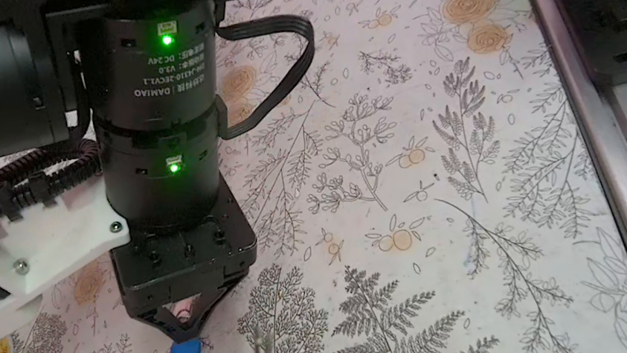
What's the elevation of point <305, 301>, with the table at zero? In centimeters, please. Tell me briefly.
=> Point <305, 301> is 0.0 centimetres above the table.
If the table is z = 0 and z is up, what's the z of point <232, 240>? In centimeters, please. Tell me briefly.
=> Measured up from the table, point <232, 240> is at 8.8 centimetres.
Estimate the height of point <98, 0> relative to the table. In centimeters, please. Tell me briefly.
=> Measured up from the table, point <98, 0> is at 20.6 centimetres.
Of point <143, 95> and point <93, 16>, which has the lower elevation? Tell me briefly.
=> The one that's lower is point <143, 95>.
